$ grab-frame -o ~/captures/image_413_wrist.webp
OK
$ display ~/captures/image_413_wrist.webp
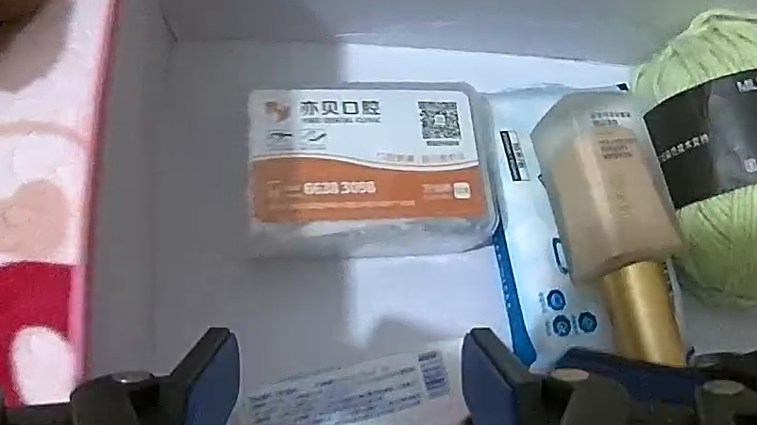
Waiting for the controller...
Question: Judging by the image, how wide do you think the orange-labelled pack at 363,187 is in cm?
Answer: 9

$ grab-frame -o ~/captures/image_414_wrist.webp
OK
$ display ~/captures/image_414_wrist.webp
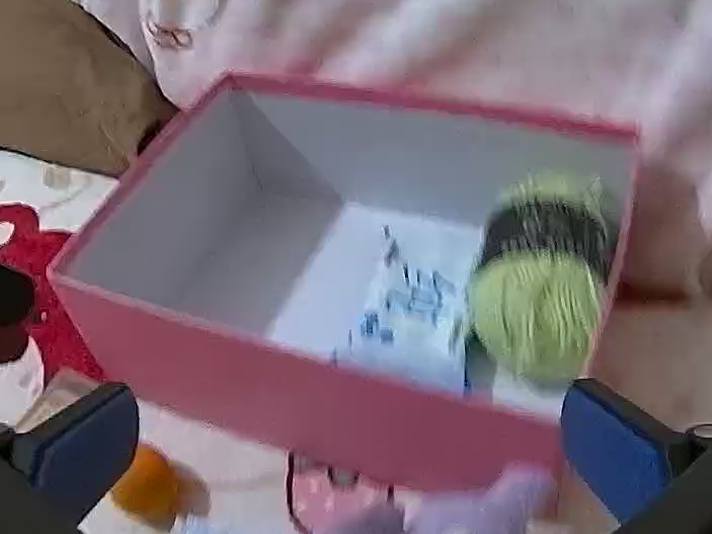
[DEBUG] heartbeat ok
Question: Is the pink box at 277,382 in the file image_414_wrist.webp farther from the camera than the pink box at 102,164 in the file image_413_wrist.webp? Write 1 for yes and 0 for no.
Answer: 1

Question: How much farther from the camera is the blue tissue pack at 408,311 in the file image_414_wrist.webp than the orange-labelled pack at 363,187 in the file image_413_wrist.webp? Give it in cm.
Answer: 22

